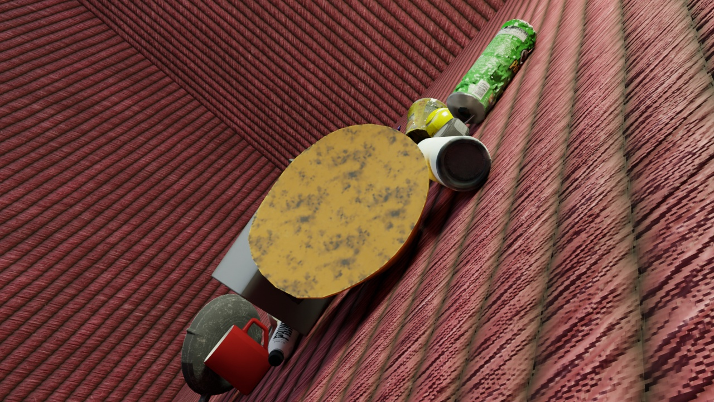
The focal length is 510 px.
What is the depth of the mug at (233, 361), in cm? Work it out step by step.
Edge pixels: (265, 325), (224, 379)
Physical size across the line of sight: about 12.5 cm
Size in the image = sqrt((265 - 224)^2 + (379 - 325)^2) = 68 px
Distance = focal length * physical size / size in the image = 510 * 12.5 / 68 = 93.8 cm
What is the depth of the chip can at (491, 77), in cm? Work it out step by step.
Edge pixels: (529, 23), (458, 118)
Physical size across the line of sight: about 21.1 cm
Size in the image = sqrt((529 - 458)^2 + (118 - 23)^2) = 119 px
Distance = focal length * physical size / size in the image = 510 * 21.1 / 119 = 90.4 cm
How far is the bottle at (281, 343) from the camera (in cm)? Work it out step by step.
Edge pixels: (286, 324), (272, 365)
Physical size across the line of sight: about 7.3 cm
Size in the image = sqrt((286 - 272)^2 + (365 - 324)^2) = 43 px
Distance = focal length * physical size / size in the image = 510 * 7.3 / 43 = 86.6 cm
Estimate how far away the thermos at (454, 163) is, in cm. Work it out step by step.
Edge pixels: (427, 163), (491, 163)
Physical size across the line of sight: about 8.9 cm
Size in the image = 491 - 427 = 64 px
Distance = focal length * physical size / size in the image = 510 * 8.9 / 64 = 70.9 cm
